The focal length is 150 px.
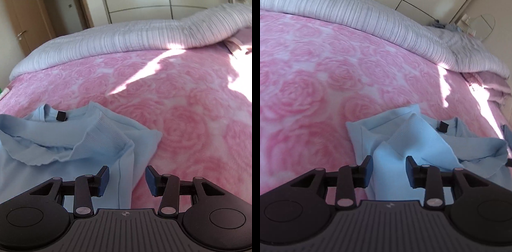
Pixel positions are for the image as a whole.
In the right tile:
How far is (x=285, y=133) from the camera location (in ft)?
0.564

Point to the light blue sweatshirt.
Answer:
(413, 147)

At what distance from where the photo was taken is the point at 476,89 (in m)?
0.842

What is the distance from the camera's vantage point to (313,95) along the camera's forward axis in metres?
0.242

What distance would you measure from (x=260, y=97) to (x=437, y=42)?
0.843 meters

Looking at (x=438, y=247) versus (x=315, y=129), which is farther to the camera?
(x=315, y=129)

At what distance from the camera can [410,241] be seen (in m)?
0.040

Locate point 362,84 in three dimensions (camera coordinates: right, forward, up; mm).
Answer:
(-53, 334, 93)

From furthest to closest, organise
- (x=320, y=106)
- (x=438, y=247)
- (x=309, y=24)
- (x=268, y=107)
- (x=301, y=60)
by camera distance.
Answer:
(x=309, y=24) > (x=301, y=60) > (x=320, y=106) > (x=268, y=107) > (x=438, y=247)

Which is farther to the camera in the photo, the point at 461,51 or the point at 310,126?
the point at 461,51

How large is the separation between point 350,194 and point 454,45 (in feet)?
3.630

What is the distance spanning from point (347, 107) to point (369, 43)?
36.1 cm

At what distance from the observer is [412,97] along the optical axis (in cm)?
41.4

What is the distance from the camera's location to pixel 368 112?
0.939 feet

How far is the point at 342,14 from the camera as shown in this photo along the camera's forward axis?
0.470 m

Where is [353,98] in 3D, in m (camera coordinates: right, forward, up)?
(-0.064, 0.290, 0.054)

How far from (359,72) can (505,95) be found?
1.187m

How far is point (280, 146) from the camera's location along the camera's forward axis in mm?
158
